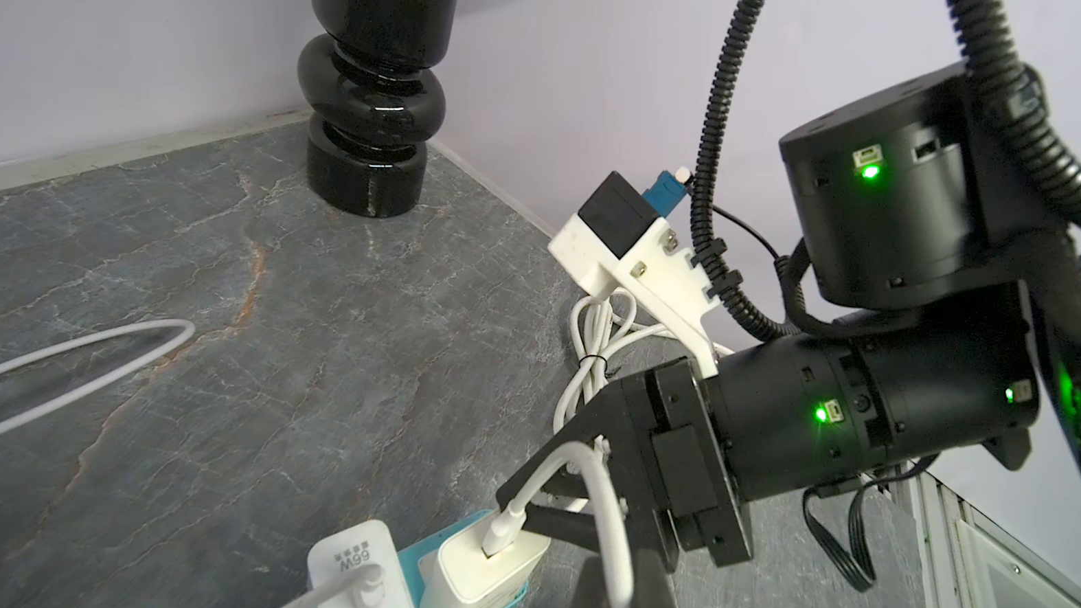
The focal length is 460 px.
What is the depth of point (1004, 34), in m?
0.094
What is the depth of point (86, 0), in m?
0.302
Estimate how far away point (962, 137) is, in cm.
10.7
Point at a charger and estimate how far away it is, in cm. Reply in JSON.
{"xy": [472, 583], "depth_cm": 17.8}
